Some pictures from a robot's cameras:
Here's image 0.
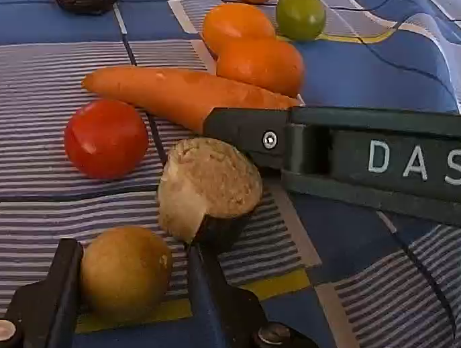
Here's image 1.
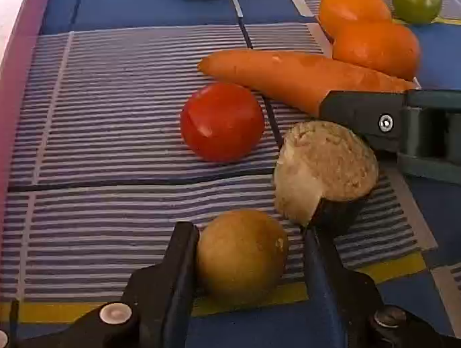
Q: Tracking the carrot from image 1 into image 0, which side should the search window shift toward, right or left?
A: left
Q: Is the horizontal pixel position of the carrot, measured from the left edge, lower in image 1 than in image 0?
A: no
